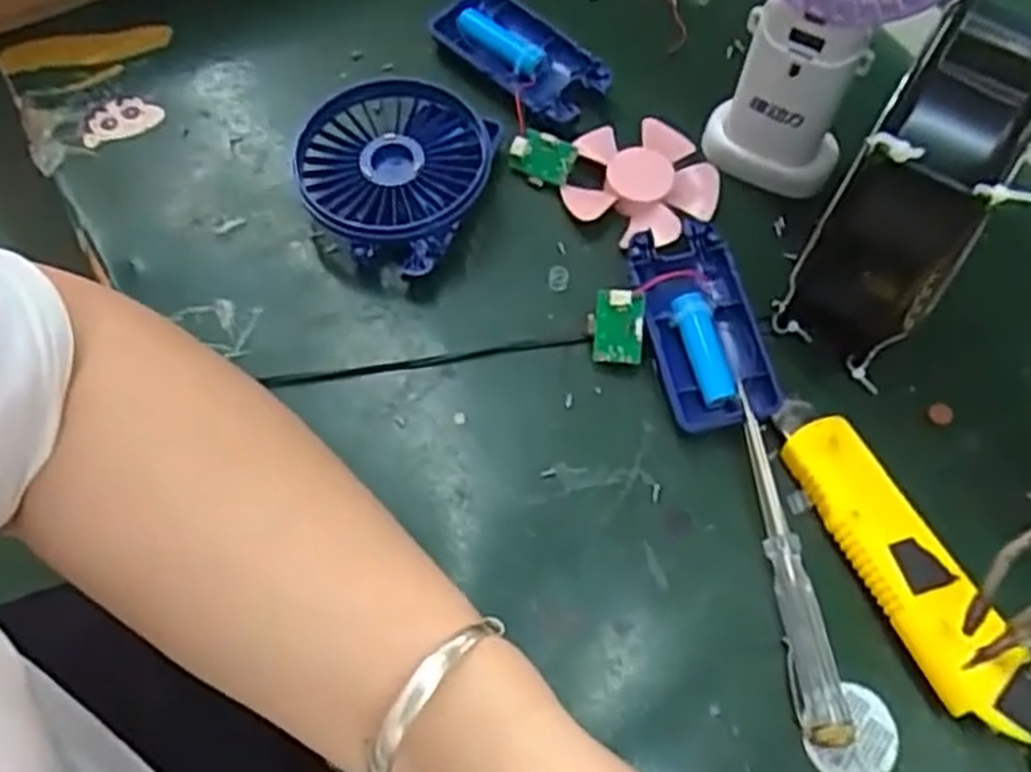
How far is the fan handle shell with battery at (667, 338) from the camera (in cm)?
39.1
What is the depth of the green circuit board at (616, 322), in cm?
38.9
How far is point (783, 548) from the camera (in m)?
0.34
